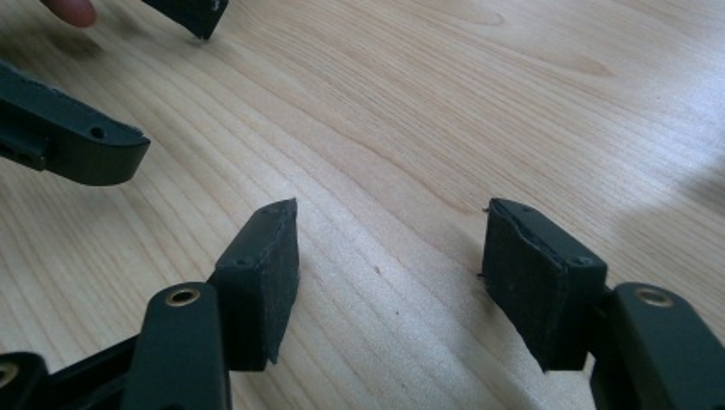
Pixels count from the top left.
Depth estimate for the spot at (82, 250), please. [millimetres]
Around 112 mm
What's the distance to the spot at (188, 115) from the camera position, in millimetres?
Around 140 mm
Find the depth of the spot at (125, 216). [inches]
Around 4.6 in
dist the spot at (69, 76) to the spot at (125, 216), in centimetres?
Around 8.1 cm
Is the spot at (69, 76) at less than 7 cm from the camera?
No
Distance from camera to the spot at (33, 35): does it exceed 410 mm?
No
